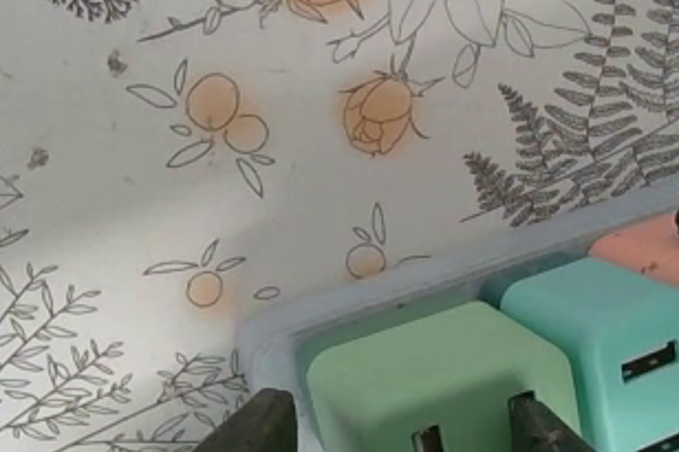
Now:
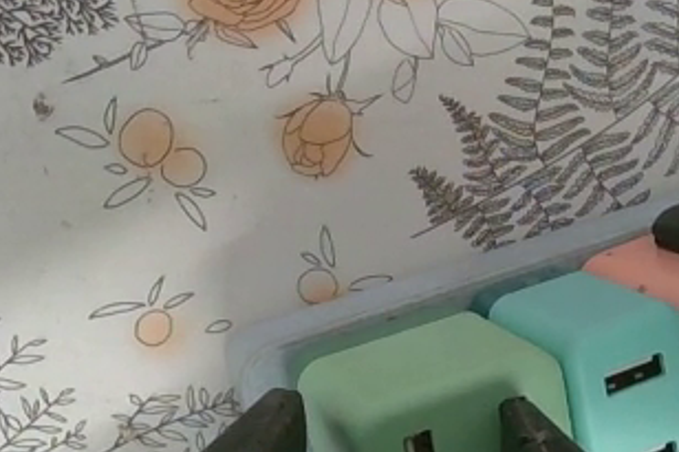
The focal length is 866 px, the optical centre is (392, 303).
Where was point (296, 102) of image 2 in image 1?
[360, 79]
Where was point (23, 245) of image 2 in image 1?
[86, 197]
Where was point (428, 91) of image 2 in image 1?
[488, 78]
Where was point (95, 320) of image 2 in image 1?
[149, 277]
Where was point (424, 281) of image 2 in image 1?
[469, 265]
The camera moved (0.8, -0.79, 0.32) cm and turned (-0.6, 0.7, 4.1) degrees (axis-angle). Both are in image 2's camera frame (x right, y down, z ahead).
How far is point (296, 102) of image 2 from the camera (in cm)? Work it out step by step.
Same point in image 1: (360, 79)
Lens distortion: small
Without the rotation = (360, 79) rotated by (0.6, -0.7, -4.1) degrees = (333, 72)
Parallax in x = 333 − 296 = 37 px
Pixels from centre = 333 − 392 = -59 px
Depth = (focal length × move right − pixels from centre × move ahead) / parallax = (866 × 0.8 − (-59) × 0.32) / 37 = (692.8 − (-18.88)) / 37 = 711.68 / 37 = 19.2 cm
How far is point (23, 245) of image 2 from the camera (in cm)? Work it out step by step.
Same point in image 1: (86, 197)
Lens distortion: small
Without the rotation = (86, 197) rotated by (0.6, -0.7, -4.1) degrees = (67, 210)
Parallax in x = 67 − 23 = 44 px
Pixels from centre = 67 − 392 = -325 px
Depth = (focal length × move right − pixels from centre × move ahead) / parallax = (866 × 0.8 − (-325) × 0.32) / 44 = (692.8 − (-104)) / 44 = 796.8 / 44 = 18.1 cm
